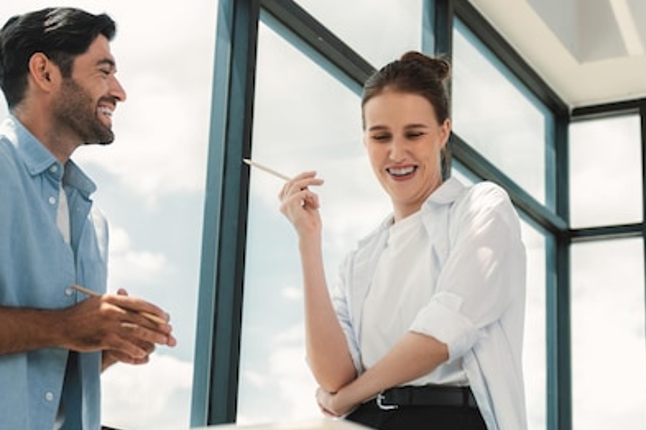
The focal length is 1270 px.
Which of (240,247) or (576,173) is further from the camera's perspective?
(576,173)

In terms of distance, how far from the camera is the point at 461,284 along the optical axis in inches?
72.1

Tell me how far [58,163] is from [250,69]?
4.36 feet

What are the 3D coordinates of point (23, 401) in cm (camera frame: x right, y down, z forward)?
(-40, 25, 169)

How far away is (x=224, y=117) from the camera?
3.12m

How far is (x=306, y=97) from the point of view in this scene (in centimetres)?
351

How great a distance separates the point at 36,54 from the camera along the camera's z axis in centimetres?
197

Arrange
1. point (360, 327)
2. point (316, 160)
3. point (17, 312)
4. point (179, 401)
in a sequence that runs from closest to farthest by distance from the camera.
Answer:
point (17, 312)
point (360, 327)
point (179, 401)
point (316, 160)

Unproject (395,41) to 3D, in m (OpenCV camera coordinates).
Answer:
(0.23, -0.56, 4.10)

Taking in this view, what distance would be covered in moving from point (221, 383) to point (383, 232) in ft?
3.22

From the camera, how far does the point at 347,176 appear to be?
3624 mm

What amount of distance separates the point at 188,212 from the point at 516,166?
7.72ft

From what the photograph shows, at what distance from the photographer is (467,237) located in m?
1.89

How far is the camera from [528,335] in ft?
16.3

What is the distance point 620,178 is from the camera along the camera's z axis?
17.7 ft

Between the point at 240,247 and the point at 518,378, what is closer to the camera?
the point at 518,378

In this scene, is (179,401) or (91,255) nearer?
(91,255)

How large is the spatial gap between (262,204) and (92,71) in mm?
1239

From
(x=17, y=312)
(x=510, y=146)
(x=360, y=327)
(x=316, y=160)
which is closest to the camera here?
(x=17, y=312)

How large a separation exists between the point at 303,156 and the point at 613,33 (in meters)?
2.12

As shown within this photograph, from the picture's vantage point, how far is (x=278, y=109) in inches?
132

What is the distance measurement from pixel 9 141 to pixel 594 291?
3.83 meters

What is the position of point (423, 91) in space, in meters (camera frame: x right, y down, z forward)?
(0.16, -0.20, 2.07)
